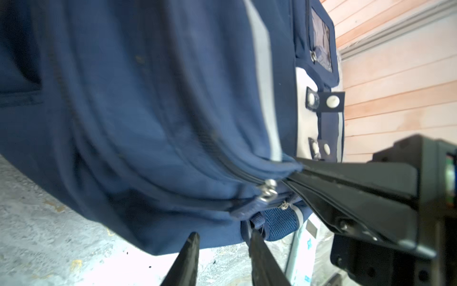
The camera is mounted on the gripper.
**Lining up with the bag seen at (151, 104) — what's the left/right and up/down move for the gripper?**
1.1 inches to the left, 2.9 inches up.

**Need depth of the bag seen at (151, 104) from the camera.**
2.4 inches.

